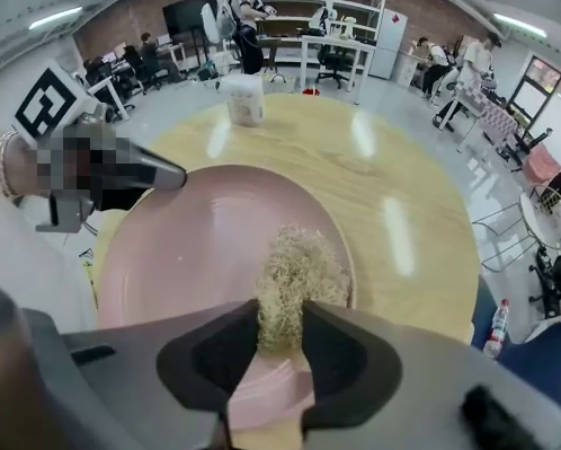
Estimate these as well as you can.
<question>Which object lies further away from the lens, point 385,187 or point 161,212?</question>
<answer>Farther: point 385,187</answer>
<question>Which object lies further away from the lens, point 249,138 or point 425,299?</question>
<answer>Farther: point 249,138</answer>
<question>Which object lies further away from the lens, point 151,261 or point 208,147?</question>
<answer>Farther: point 208,147</answer>
